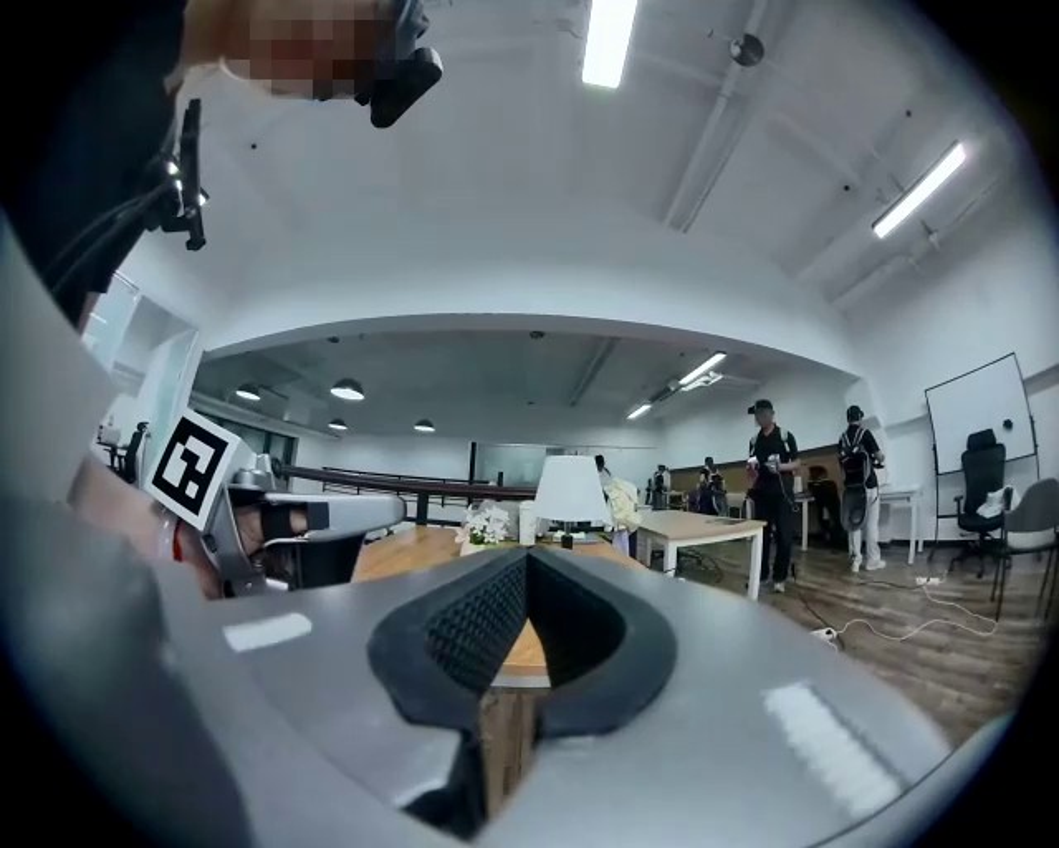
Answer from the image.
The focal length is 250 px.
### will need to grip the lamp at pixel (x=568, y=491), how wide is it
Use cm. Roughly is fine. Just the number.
16

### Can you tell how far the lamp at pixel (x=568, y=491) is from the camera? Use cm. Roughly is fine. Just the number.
61

